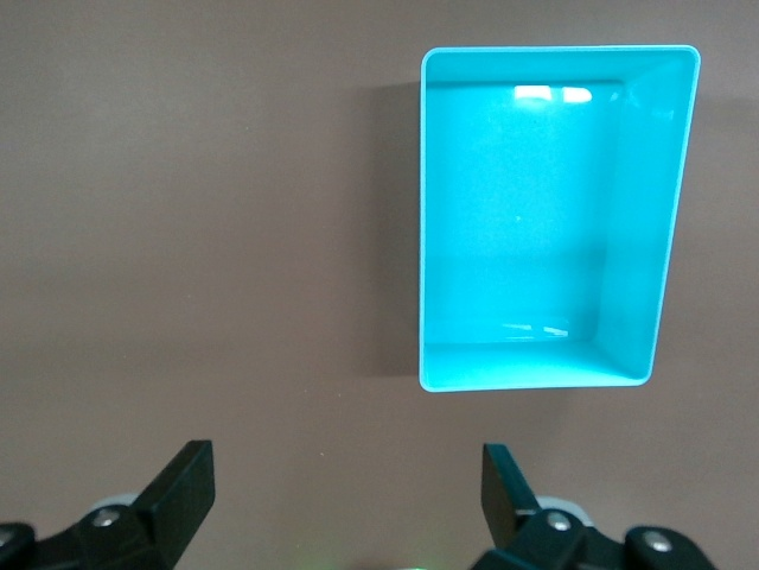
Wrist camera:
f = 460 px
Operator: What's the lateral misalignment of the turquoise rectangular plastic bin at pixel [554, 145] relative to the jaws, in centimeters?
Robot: 20.3cm right
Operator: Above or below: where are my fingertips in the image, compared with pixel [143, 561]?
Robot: above
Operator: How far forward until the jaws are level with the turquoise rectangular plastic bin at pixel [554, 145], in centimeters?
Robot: 35.9cm
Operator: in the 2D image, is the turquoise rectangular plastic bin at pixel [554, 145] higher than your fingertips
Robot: yes
